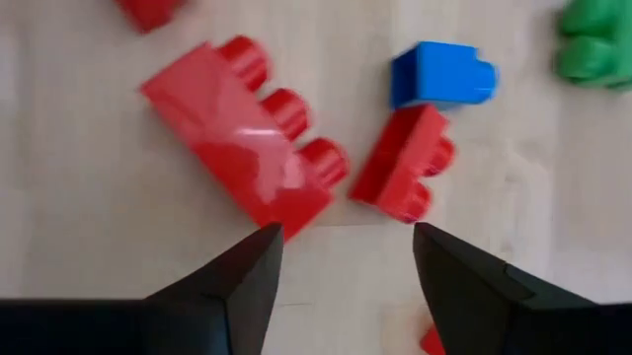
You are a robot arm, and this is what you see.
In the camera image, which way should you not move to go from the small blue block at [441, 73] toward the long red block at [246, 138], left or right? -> right
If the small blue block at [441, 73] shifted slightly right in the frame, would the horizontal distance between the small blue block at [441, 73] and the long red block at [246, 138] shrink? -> no
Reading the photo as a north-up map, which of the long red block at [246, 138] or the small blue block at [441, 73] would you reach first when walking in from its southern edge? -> the long red block
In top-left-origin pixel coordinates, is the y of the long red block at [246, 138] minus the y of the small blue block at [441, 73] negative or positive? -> positive
